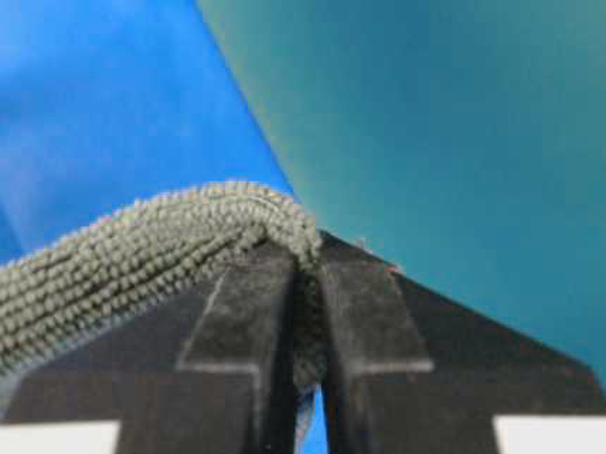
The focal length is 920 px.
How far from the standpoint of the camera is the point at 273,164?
482 mm

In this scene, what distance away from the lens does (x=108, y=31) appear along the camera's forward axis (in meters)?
0.487

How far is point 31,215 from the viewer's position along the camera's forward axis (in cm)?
44.2

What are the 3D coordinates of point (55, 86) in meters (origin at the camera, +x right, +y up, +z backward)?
(-0.126, 0.071, -0.468)

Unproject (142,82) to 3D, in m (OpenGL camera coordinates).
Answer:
(-0.084, 0.076, -0.482)

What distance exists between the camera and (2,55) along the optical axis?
0.468 metres

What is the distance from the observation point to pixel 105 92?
47.4cm

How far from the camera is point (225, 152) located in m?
0.478

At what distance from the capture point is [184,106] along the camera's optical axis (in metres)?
0.483

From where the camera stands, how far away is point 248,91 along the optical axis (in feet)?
1.586

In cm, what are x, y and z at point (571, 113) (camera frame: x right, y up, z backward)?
(7.5, 3.2, -25.7)

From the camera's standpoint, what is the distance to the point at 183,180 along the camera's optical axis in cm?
46.6
